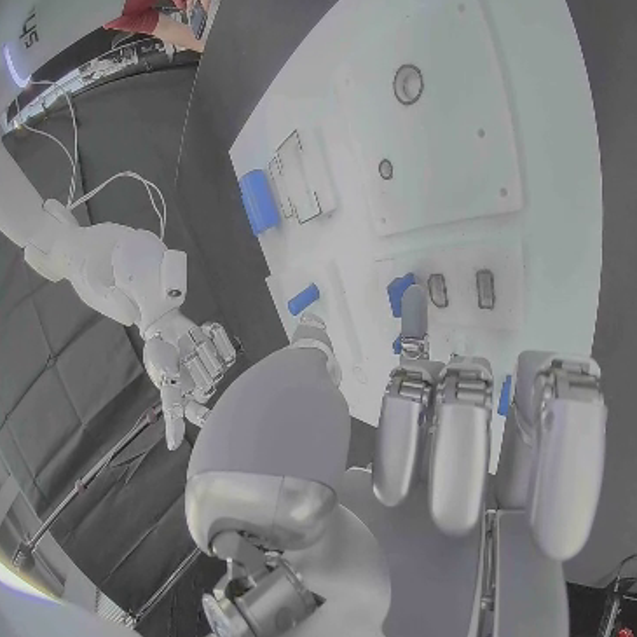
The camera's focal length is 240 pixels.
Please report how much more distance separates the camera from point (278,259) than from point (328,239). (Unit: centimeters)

Approx. 9.2cm

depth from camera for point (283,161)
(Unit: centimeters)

Approx. 21.1cm

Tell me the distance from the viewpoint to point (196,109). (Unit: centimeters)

Approx. 36.7cm

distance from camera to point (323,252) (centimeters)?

Approx. 25.1cm

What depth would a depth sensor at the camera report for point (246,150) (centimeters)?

Approx. 28.0cm

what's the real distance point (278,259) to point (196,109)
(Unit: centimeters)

Approx. 31.8cm

